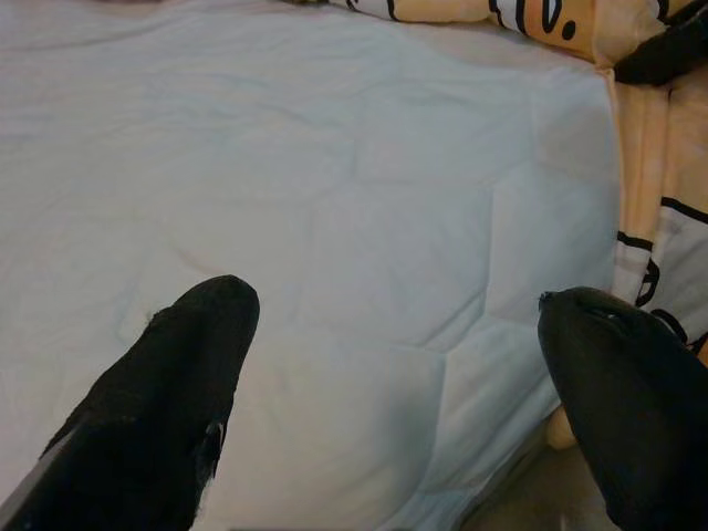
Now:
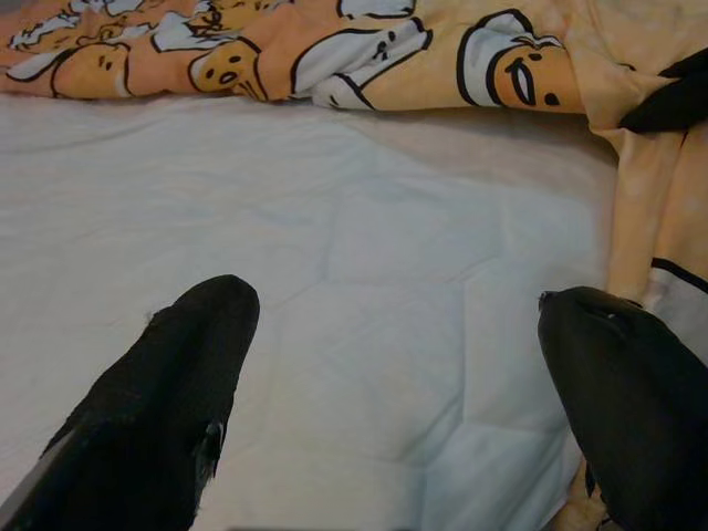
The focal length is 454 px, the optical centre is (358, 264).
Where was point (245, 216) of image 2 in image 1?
[270, 117]
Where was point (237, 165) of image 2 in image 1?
[260, 66]
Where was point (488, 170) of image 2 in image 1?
[522, 76]
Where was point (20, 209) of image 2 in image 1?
[38, 107]
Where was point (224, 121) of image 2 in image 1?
[244, 21]
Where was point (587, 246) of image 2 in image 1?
[618, 153]
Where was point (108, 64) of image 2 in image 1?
out of view
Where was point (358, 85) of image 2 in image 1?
out of view
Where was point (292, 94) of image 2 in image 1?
out of view
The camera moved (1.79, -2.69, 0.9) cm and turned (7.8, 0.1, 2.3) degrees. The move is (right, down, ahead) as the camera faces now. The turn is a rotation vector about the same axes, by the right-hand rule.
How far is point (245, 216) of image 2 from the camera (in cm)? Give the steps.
Same point in image 1: (270, 117)
Lens distortion: small
With the camera's turn undone = (270, 117) rotated by (-7.8, -0.1, -2.3) degrees = (268, 186)
Disparity in y = 186 − 216 = -30 px
Pixels from centre = 186 − 264 = -78 px
Depth = (focal length × move down − pixels from centre × move ahead) ÷ disparity = (454 × (-2.69) − (-78) × 0.9) ÷ (-30) = (-1221.26 − (-70.2)) ÷ (-30) = -1151.06 ÷ (-30) = 38.4 cm
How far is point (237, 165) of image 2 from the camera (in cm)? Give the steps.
Same point in image 1: (260, 66)
Lens distortion: small
With the camera's turn undone = (260, 66) rotated by (-7.8, -0.1, -2.3) degrees = (258, 140)
Disparity in y = 140 − 165 = -25 px
Pixels from centre = 140 − 264 = -124 px
Depth = (focal length × move down − pixels from centre × move ahead) ÷ disparity = (454 × (-2.69) − (-124) × 0.9) ÷ (-25) = (-1221.26 − (-111.6)) ÷ (-25) = -1109.66 ÷ (-25) = 44.4 cm
